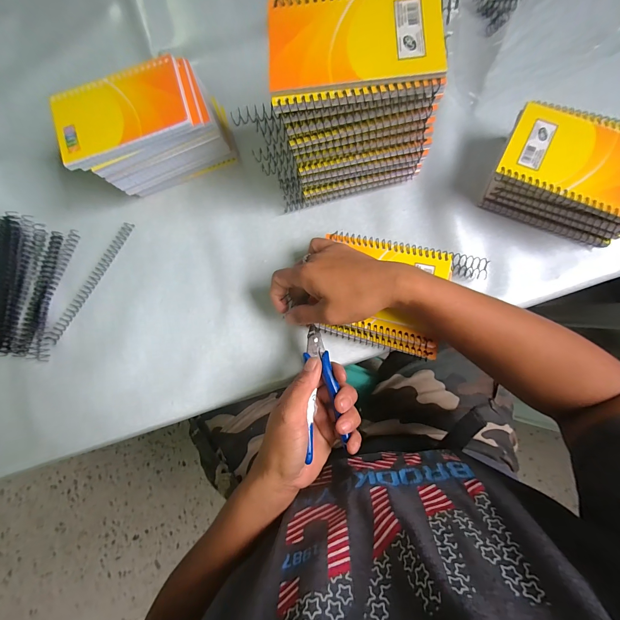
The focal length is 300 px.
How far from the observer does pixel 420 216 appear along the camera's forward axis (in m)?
0.33

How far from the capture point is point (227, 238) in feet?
1.17

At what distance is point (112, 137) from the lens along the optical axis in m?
0.29

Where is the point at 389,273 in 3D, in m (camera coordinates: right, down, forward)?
(0.068, -0.031, 0.253)

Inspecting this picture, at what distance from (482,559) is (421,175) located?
34.0cm

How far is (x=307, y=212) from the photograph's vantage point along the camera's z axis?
348mm

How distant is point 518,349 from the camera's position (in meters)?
0.24

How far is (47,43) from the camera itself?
15.75 inches

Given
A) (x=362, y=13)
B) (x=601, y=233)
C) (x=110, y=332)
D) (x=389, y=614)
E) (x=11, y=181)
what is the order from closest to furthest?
(x=389, y=614) < (x=362, y=13) < (x=601, y=233) < (x=110, y=332) < (x=11, y=181)

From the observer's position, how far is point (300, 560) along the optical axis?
0.22 m

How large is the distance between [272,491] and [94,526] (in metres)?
1.37

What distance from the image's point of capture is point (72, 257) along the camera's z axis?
0.37 metres

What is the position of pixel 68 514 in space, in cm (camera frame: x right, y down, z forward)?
(-93.4, 78.9, 115.2)

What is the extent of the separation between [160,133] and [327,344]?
0.871 feet

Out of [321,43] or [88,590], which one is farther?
[88,590]

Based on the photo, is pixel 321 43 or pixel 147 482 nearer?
pixel 321 43

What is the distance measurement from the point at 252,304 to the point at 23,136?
0.39 metres

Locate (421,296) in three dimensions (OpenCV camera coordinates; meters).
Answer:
(0.092, -0.011, 0.247)

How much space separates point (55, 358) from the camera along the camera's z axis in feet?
1.15

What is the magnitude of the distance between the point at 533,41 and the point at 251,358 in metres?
0.46

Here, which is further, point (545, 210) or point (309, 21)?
point (545, 210)

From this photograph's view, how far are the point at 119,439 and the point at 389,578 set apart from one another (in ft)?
0.98

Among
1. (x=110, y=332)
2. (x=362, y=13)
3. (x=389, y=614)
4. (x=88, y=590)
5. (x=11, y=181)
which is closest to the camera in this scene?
(x=389, y=614)
